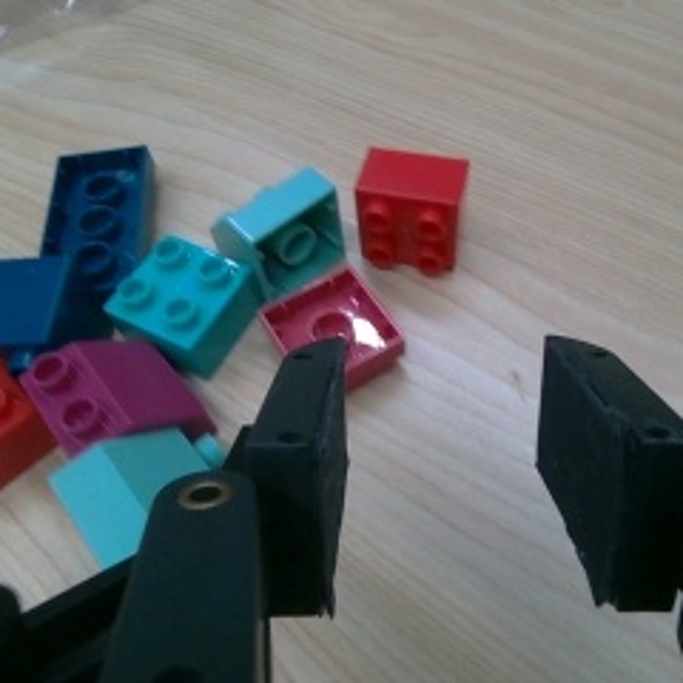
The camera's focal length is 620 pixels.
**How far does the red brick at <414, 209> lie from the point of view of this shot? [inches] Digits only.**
7.1

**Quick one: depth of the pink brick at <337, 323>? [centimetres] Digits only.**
18.3

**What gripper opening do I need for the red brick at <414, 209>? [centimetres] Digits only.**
3.1

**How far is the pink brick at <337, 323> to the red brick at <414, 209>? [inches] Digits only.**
1.6

